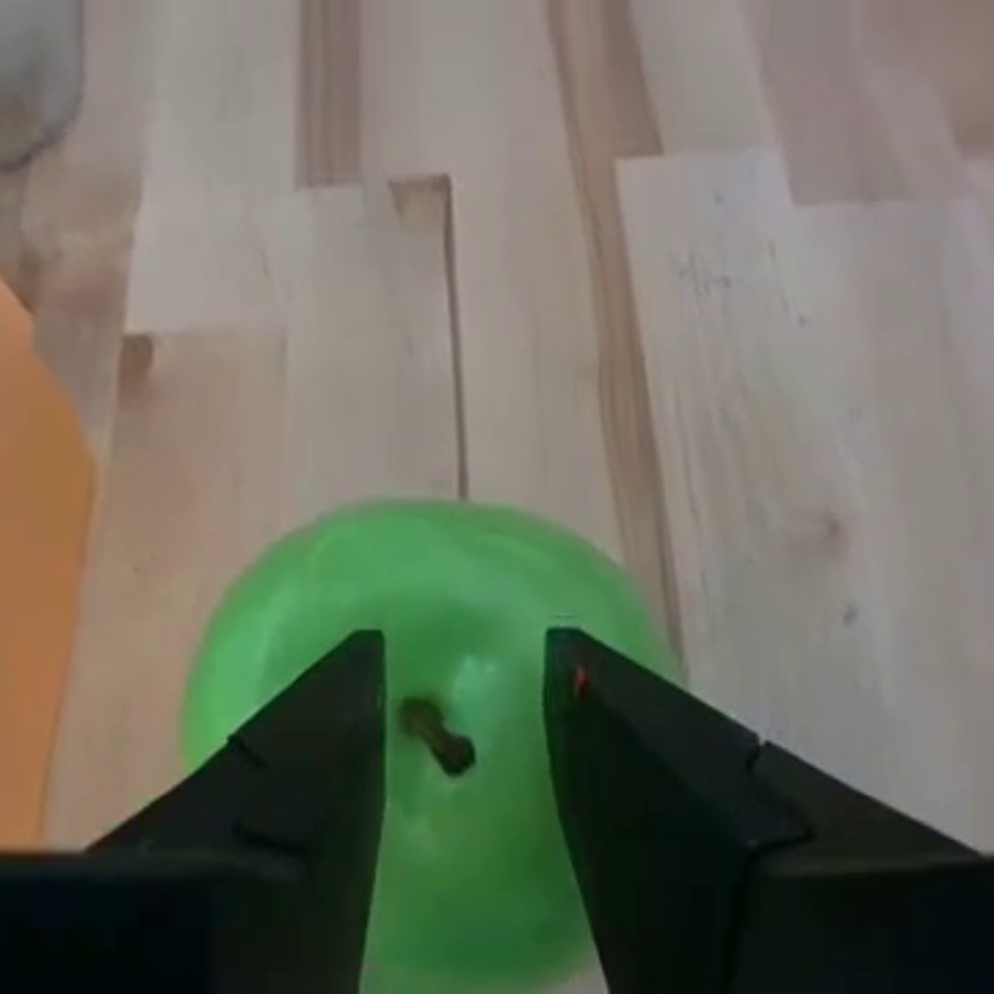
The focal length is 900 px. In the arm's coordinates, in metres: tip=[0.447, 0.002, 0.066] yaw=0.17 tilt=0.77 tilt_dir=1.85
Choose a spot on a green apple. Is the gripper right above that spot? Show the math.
Green apple: pixel (465, 578)
Spot straight below the gripper: (472, 675)
Offset right in the image ≈ -0.001 m
Offset up in the image ≈ 0.013 m
Image right, in the arm's axes = (cos(yaw), sin(yaw)) = (cos(0.17), sin(0.17)) = (0.986, 0.169)
Image up, in the arm's axes = (-sin(yaw), cos(yaw)) = (-0.169, 0.986)
Move = offset right × image right + offset up × image up = -0.001 × (0.986, 0.169) + 0.013 × (-0.169, 0.986) = (-0.003, 0.013) m
Goal = tip + move = (0.447, 0.002) + (-0.003, 0.013) = (0.444, 0.015) m
Length of the move = √((-0.003)² + 0.013²) = 0.013 m
Lined up (within 0.02 m)? 0.013 < 0.02, so yes
